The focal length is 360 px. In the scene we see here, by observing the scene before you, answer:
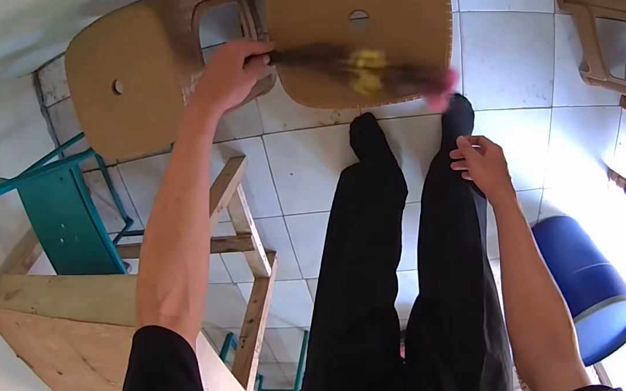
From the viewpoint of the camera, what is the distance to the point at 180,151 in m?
0.380

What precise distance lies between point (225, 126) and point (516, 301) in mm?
967

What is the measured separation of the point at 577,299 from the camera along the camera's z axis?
29.57 inches

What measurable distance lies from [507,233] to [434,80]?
244mm

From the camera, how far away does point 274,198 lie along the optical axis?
1.184 meters

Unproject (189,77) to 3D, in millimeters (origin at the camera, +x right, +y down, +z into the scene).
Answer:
(-211, -193, 549)

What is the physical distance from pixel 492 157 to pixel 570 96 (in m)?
0.651

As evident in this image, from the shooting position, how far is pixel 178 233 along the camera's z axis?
34.5 centimetres

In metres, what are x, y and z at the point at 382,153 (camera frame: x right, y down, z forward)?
(0.194, -0.119, 0.987)

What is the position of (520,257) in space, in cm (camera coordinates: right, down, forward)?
(24.7, 7.7, 37.4)

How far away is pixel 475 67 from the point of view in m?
0.870

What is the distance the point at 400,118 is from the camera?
1.008 metres

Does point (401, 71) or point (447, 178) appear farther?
point (447, 178)

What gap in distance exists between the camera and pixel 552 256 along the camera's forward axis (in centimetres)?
92.9

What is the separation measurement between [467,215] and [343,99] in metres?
0.396

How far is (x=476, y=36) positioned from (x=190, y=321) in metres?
0.931

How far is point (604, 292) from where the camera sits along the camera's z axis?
721mm

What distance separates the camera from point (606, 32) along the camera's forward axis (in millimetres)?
723

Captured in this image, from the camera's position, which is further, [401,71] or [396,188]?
[396,188]

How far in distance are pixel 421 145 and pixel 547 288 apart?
720mm
